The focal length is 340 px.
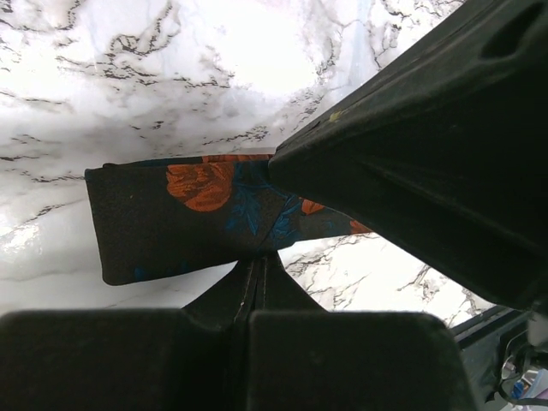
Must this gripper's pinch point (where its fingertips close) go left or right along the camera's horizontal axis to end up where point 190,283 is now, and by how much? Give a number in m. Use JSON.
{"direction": "left", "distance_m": 0.033}

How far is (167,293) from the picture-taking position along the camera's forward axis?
149 mm

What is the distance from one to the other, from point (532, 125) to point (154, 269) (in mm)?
103

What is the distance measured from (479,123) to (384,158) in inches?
0.92

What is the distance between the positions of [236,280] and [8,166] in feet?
0.28

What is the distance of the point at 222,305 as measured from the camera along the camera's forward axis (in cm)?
8.2

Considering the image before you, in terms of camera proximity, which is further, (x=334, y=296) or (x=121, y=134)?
(x=334, y=296)

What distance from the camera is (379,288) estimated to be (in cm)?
23.0

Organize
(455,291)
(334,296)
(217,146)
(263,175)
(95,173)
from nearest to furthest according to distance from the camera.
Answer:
(95,173) → (263,175) → (217,146) → (334,296) → (455,291)

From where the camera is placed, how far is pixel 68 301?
12.8cm

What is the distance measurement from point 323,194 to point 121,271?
6.8 centimetres

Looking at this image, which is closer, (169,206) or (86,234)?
(169,206)

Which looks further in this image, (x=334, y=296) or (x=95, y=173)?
(x=334, y=296)

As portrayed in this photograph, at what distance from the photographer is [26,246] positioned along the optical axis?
117mm

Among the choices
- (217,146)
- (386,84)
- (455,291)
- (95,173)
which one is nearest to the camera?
(386,84)

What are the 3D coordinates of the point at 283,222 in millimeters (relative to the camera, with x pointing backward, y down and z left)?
(-131, 5, -3)

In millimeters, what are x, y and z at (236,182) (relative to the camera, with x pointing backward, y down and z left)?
(-114, -9, 13)

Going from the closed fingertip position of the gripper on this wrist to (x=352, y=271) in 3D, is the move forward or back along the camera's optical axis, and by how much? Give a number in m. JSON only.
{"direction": "forward", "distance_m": 0.061}

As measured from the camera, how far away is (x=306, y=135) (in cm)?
10.0

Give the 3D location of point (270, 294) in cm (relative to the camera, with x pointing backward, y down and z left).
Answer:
(-8.9, 2.3, 0.2)

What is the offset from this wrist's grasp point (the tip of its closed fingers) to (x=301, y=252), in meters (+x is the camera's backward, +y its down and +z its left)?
(-0.035, 0.005, -0.020)

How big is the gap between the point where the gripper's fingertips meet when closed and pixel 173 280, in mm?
41

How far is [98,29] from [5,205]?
6.7 cm

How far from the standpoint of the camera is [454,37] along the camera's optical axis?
2.55 inches

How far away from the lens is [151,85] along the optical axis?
12.5cm

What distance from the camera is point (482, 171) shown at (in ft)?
0.23
